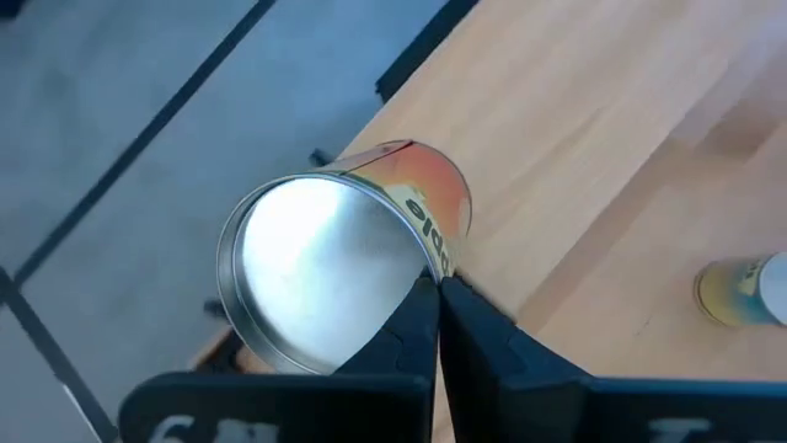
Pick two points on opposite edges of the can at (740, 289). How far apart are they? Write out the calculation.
Actual span: about 6.2 cm
Edge pixels: (740, 259), (742, 325)
Span in pixels = sqrt((742 - 740)^2 + (325 - 259)^2) = 66 px
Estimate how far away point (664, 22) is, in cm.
32.0
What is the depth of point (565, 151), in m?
0.314
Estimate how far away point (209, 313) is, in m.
0.476
